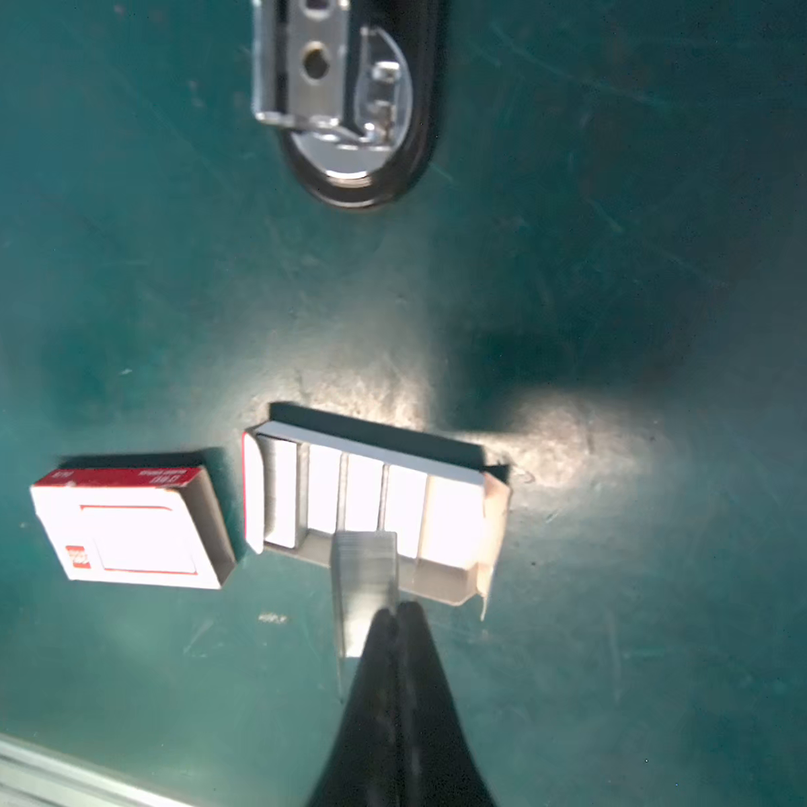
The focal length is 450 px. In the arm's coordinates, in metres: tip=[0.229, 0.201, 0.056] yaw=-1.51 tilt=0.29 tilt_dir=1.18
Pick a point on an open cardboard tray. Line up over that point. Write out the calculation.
Open cardboard tray: at (437, 584)
Where the gripper would land: (421, 502)
Error right in the image ≈ 0.005 m
Error up in the image ≈ -0.028 m
Image right, in the arm's axes = (cos(yaw), sin(yaw)) = (cos(-1.51), sin(-1.51)) = (0.061, -0.998)
Image up, in the arm's axes = (-sin(yaw), cos(yaw)) = (0.998, 0.061)
Move = error right × image right + error up × image up = 0.005 × (0.061, -0.998) + (-0.028) × (0.998, 0.061) = (-0.028, -0.007) m
New position = tip + move = (0.229, 0.201) + (-0.028, -0.007) = (0.201, 0.194) m
Length of the move = √((-0.028)² + (-0.007)²) = 0.029 m
Lined up before moving (within 0.02 m)? 0.029 ≥ 0.02, so no
